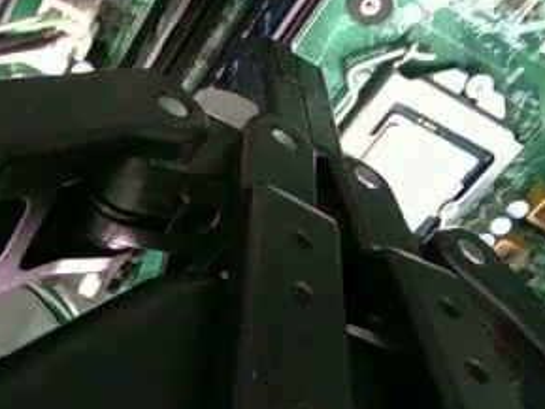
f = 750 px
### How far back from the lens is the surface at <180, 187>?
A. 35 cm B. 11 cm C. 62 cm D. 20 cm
B

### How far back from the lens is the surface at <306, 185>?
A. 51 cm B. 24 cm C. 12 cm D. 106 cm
C

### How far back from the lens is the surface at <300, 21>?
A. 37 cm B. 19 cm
B

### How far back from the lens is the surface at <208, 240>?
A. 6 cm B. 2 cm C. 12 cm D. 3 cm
C

